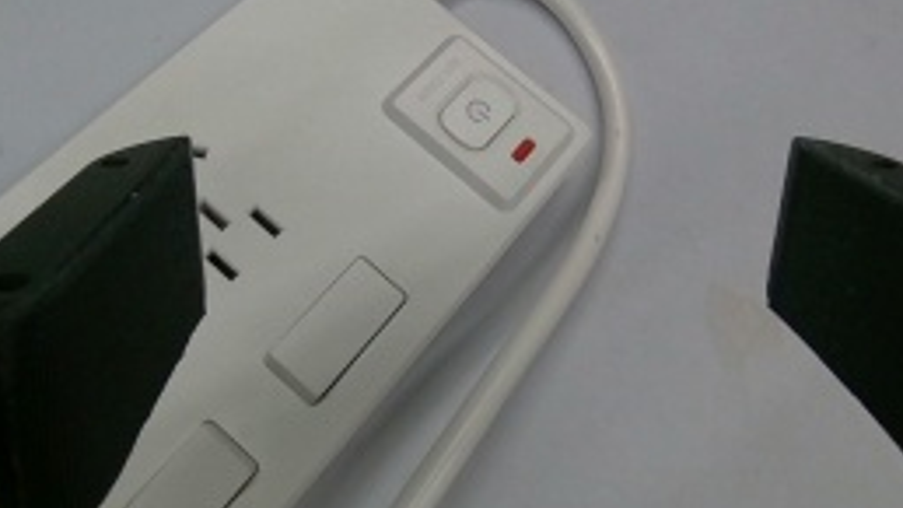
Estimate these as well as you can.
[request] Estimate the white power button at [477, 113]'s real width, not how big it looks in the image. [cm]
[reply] The estimated width of the white power button at [477, 113] is 1.7cm.
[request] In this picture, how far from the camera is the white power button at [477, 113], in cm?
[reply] Relative to the camera, the white power button at [477, 113] sits at a depth of 17.4cm.
